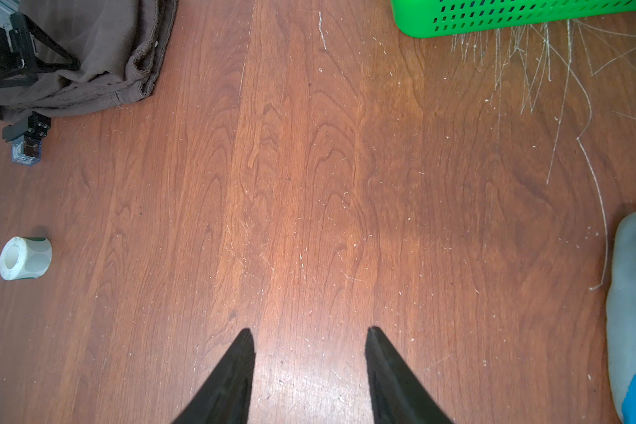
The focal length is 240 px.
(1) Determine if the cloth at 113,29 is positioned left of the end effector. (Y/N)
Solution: Y
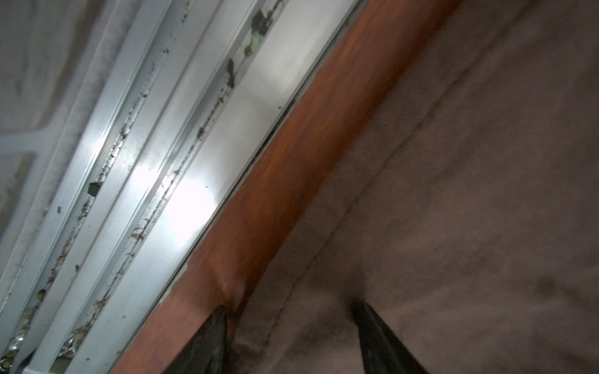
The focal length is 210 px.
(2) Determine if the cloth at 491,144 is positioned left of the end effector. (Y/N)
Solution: N
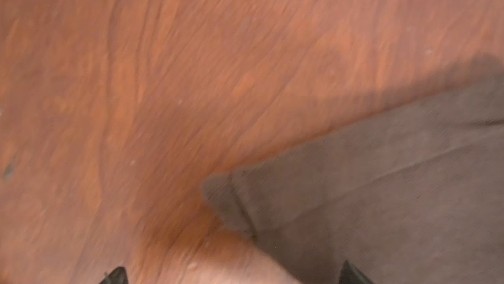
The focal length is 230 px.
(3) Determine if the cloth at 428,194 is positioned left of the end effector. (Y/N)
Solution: N
